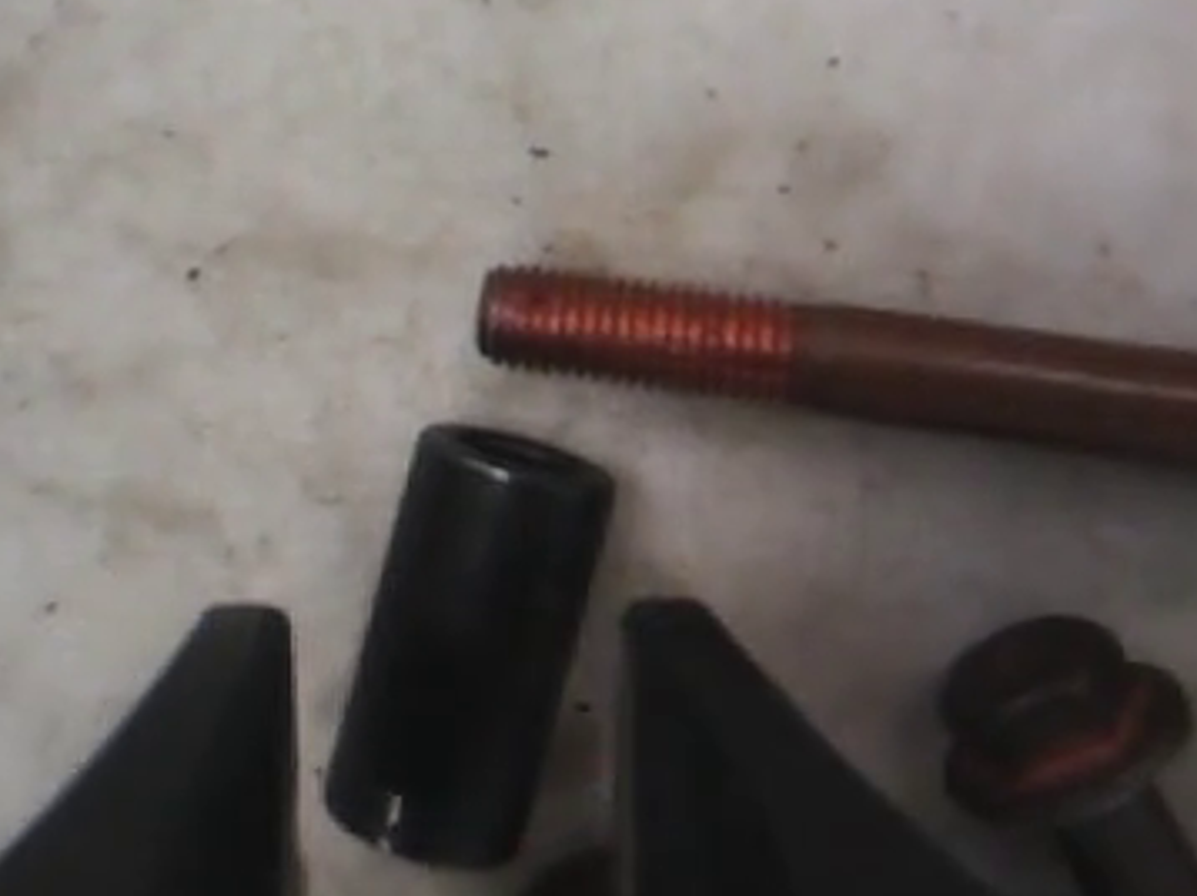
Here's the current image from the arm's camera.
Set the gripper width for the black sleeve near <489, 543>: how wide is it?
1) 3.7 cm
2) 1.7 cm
2) 1.7 cm
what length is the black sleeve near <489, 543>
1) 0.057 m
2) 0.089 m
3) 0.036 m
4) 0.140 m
3) 0.036 m
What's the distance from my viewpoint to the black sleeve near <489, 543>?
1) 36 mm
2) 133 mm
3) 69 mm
2) 133 mm
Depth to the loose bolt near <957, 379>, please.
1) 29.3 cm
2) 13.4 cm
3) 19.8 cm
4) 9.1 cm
2) 13.4 cm
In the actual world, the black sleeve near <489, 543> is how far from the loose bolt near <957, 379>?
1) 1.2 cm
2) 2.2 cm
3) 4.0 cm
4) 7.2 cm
3) 4.0 cm
